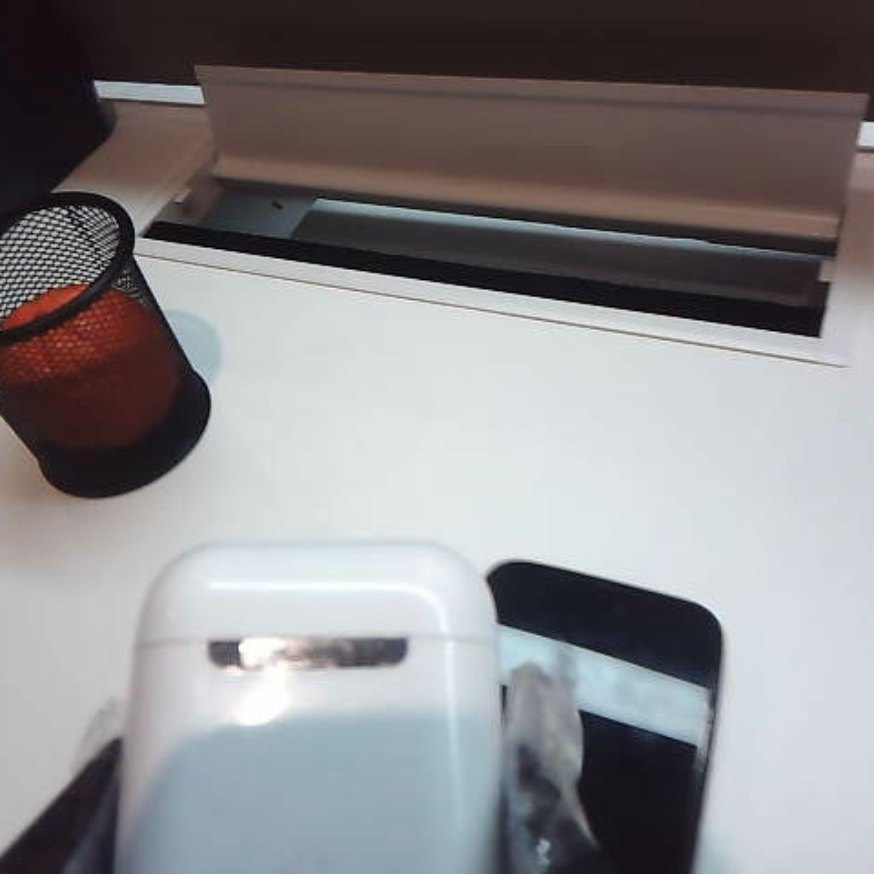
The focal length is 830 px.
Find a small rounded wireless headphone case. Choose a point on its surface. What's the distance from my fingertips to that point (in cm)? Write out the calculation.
Where the fingertips would meet: pixel (319, 756), depth ≈ 9.6 cm
Small rounded wireless headphone case: pixel (312, 729), depth ≈ 8.9 cm
Forward = object depth - fingertip depth = 8.9 - 9.6 = -0.7 cm
Right of the fingertips ≈ 0.0 cm
Down from the fingertips ≈ -0.5 cm
Distance = sqrt(forward^2 + right^2 + down^2) = sqrt((-0.7)^2 + 0.0^2 + (-0.5)^2) = 0.9 cm
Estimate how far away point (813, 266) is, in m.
0.379
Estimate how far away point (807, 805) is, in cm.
23.9
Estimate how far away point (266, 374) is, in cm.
40.0
